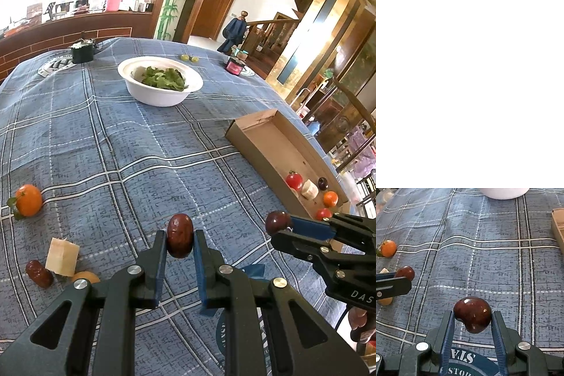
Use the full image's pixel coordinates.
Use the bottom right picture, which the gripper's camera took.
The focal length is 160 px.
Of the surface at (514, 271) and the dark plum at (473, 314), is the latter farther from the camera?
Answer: no
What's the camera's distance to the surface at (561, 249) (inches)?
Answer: around 7.7 in
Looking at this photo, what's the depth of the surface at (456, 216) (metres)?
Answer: around 0.296 m
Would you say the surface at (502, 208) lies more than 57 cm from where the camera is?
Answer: no
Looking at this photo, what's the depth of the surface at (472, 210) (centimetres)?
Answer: around 29.5 cm
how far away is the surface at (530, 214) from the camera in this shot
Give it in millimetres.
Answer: around 254 mm
